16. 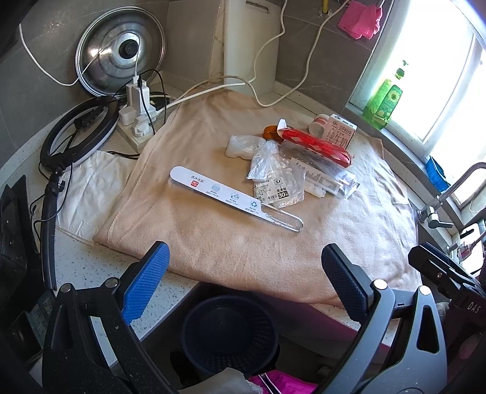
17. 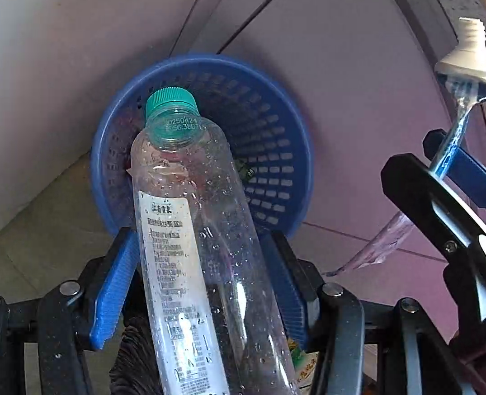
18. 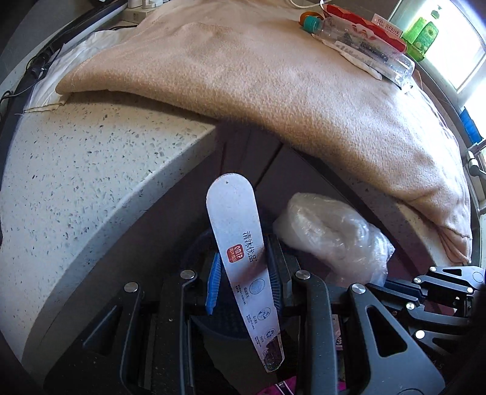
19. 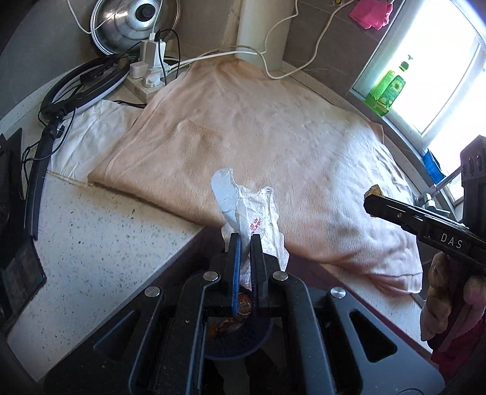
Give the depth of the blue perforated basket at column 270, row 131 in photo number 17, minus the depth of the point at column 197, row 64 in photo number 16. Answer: -74 mm.
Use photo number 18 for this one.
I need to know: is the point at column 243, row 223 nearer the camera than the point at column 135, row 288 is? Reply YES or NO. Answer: NO.
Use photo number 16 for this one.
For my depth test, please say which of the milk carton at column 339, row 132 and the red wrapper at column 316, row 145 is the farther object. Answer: The milk carton.
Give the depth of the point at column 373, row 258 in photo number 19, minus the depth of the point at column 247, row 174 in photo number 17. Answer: -214 mm.
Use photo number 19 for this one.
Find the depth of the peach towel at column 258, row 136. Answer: About 307 mm.
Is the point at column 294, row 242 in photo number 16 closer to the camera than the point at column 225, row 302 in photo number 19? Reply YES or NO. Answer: NO.
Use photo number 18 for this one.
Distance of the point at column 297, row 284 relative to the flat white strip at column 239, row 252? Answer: About 37 mm.
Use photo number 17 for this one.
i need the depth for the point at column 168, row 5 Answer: About 198 mm.
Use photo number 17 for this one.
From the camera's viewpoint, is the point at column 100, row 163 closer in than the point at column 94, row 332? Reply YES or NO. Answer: NO.
